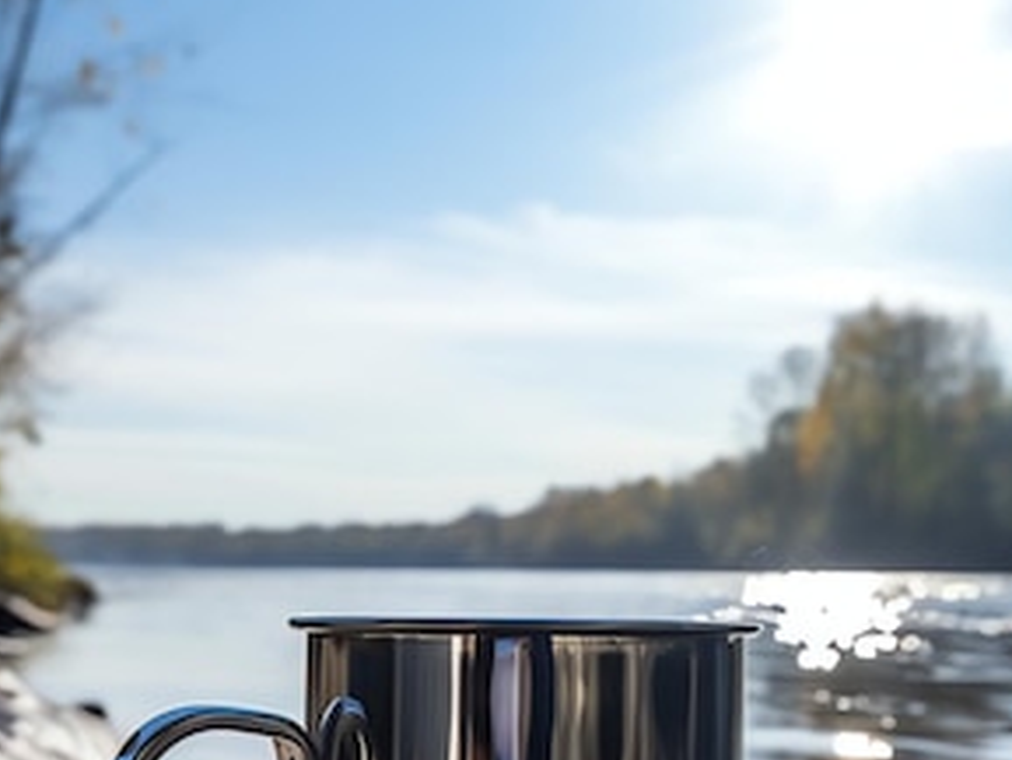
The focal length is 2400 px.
true length of the mug rim ... 0.082 metres
estimated depth of the mug rim ... 0.415 metres
